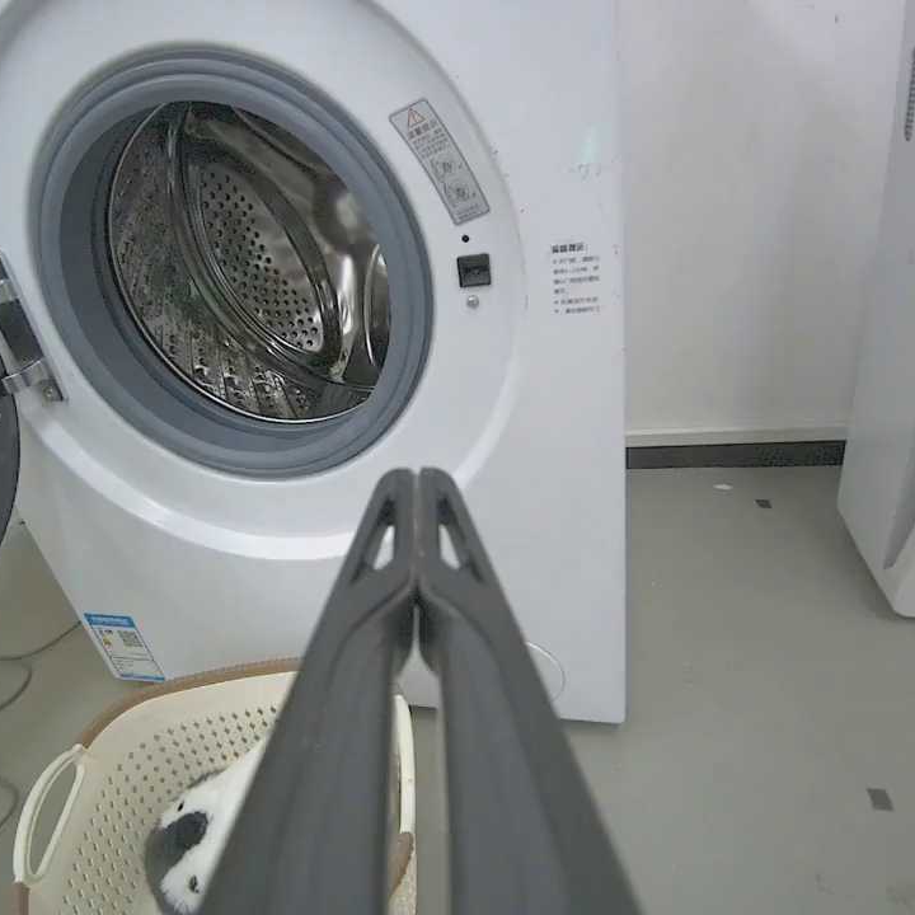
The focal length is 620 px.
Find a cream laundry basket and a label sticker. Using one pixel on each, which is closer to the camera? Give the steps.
Cream laundry basket: at (189, 722), depth ≈ 60.0 cm
Label sticker: at (416, 122), depth ≈ 39.4 cm
Depths: 39.4 < 60.0
Closer to the camera: label sticker
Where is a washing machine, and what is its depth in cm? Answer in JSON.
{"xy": [201, 277], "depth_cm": 72.0}
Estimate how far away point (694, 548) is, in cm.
85.2
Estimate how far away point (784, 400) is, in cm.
90.3
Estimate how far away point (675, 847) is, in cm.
52.7
